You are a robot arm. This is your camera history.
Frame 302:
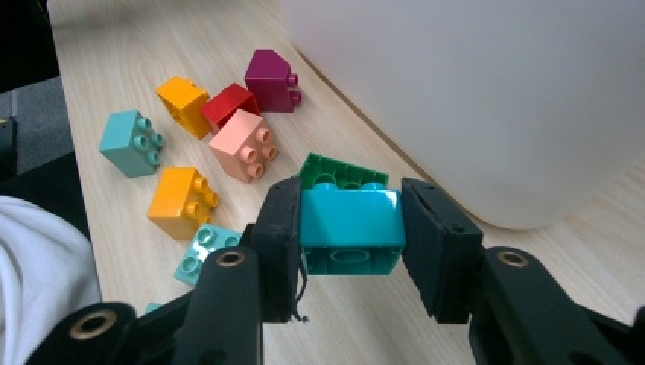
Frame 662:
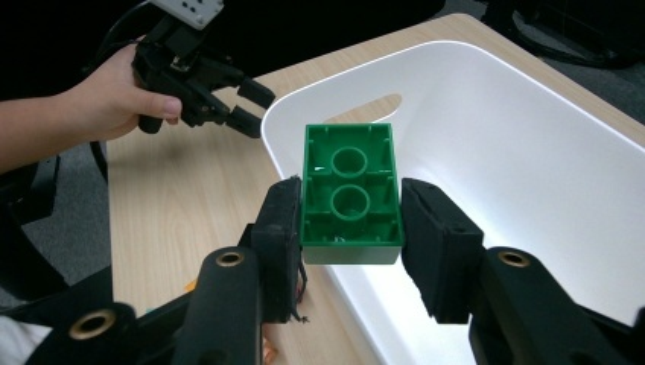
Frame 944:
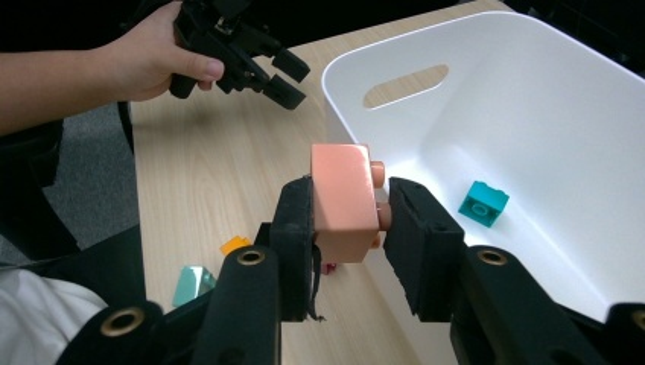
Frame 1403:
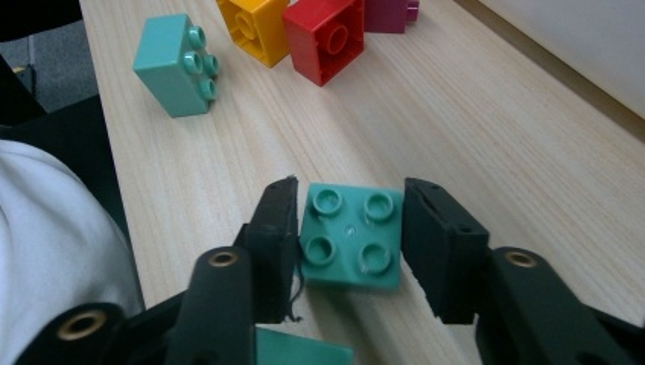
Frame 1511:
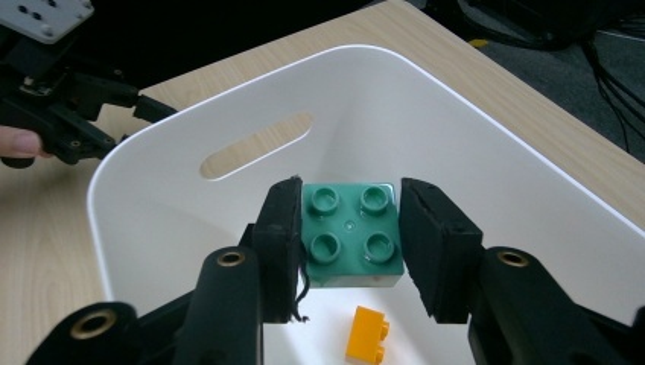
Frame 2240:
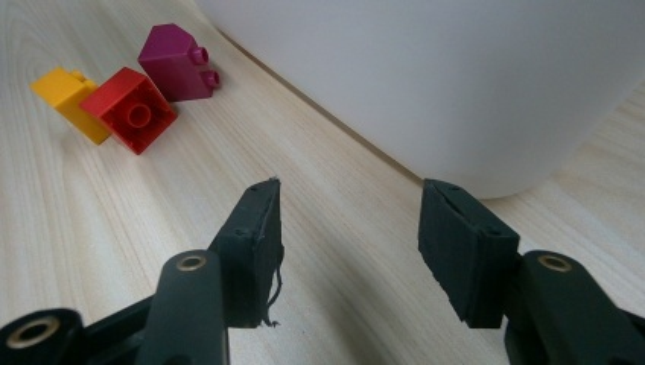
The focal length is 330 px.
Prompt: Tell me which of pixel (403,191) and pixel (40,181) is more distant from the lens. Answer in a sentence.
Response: Ranking pixel (403,191) and pixel (40,181) by depth, the farther comes out as pixel (40,181).

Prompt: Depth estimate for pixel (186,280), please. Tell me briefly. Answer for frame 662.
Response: The picture puts pixel (186,280) at a depth of 12.4 inches.

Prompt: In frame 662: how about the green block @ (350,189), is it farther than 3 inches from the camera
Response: Yep.

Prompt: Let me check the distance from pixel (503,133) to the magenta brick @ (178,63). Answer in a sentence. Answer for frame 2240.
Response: The Euclidean distance from pixel (503,133) to the magenta brick @ (178,63) measures 6.3 inches.

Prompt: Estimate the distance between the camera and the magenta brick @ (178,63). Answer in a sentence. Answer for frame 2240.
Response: The distance from the camera to the magenta brick @ (178,63) is 7.0 inches.

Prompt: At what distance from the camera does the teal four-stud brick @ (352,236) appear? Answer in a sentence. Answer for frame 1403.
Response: Relative to the camera, the teal four-stud brick @ (352,236) sits at a depth of 3.7 inches.

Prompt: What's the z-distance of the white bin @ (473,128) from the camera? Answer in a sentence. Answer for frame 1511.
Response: The camera is separated from the white bin @ (473,128) by 6.8 inches.

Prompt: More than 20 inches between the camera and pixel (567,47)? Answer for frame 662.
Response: Yep.

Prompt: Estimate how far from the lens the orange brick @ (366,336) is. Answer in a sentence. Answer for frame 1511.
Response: The orange brick @ (366,336) has a depth from the camera of 8.4 inches.

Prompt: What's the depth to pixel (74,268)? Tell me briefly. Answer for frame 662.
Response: From the lens, pixel (74,268) is about 40.3 inches away.

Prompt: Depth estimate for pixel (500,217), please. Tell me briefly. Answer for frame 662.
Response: The camera is separated from pixel (500,217) by 11.7 inches.

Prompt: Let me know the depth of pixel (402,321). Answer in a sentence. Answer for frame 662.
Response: The distance between the camera and pixel (402,321) comes out to 10.8 inches.

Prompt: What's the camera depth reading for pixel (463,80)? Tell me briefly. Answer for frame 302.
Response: Pixel (463,80) lies at roughly 5.1 inches from the camera.

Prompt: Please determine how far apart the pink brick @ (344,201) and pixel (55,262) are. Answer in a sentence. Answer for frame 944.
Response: The 3D distance between the pink brick @ (344,201) and pixel (55,262) comes to 17.2 inches.

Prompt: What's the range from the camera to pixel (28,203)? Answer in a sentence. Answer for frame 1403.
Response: The distance between the camera and pixel (28,203) comes out to 6.5 inches.

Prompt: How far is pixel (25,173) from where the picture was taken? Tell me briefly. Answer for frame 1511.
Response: Pixel (25,173) has a depth from the camera of 13.4 inches.

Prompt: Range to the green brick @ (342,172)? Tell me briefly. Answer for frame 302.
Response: The green brick @ (342,172) is at a depth of 7.3 inches.

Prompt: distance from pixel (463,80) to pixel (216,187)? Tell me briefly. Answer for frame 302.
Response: The distance separating pixel (463,80) and pixel (216,187) is roughly 6.2 inches.

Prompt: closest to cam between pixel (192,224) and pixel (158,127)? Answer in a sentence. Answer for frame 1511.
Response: Of pixel (192,224) and pixel (158,127), the camera is closer to pixel (158,127).

